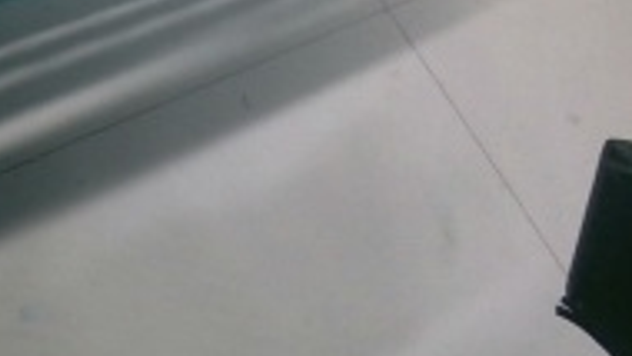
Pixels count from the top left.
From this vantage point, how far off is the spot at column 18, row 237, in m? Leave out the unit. 0.117
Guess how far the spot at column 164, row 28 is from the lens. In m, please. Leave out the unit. 0.144
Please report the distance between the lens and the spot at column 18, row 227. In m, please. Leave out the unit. 0.118
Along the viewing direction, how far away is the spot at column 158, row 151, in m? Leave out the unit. 0.133
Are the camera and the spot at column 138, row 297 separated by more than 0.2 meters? No.
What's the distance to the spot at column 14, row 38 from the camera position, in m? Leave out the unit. 0.131
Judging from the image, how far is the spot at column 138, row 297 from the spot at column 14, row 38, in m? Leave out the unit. 0.055
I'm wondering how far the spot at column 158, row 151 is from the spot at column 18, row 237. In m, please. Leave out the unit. 0.030
